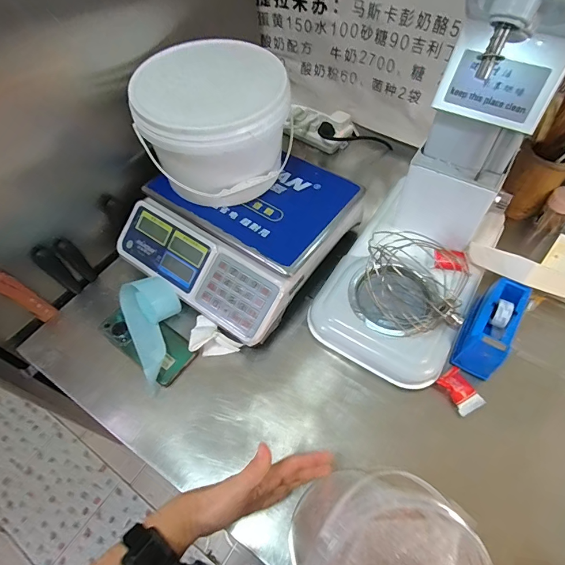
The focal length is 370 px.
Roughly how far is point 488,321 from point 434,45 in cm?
50.7

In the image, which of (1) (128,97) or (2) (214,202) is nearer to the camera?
(1) (128,97)

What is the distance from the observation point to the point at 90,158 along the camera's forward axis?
26.66 inches

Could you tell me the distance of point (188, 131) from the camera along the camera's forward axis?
0.493 m

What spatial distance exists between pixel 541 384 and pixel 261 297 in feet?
1.469

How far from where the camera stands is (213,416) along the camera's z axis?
0.551m

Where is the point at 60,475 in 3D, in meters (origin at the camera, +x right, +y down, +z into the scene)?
(-0.710, 0.619, 1.185)

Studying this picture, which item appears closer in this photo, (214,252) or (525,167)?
(214,252)

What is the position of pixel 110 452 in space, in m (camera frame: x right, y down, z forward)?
(-0.570, 0.564, 1.225)

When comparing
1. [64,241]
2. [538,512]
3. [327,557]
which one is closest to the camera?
[327,557]

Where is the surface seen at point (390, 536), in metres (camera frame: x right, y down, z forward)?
(0.090, 0.212, 0.309)

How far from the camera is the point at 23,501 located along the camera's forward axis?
1146 millimetres

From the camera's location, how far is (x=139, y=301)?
2.017 ft

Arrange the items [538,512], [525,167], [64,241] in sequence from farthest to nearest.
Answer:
[525,167] → [64,241] → [538,512]

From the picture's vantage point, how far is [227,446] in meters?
0.526

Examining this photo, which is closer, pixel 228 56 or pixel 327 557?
pixel 327 557

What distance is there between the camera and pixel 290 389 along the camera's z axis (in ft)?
1.868

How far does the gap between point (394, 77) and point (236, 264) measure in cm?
51.4

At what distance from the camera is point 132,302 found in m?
0.617

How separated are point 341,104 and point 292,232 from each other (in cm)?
46.1

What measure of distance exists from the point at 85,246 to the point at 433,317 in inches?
23.95

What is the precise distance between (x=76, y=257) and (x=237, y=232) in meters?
0.286

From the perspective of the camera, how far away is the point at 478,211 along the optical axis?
55.3 centimetres
